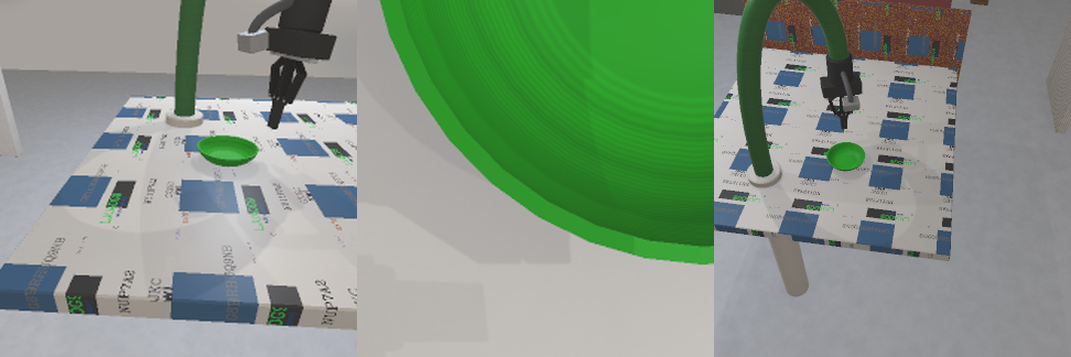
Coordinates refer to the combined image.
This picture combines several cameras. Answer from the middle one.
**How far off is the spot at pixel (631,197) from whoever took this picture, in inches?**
It's about 6.6 inches away.

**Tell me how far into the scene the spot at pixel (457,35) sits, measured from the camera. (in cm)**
16.7 centimetres, roughly.

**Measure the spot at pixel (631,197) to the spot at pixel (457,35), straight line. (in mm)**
I'd say 40 millimetres.

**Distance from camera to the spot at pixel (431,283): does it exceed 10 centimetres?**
Yes

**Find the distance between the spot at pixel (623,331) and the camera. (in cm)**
About 19.0 centimetres from the camera.

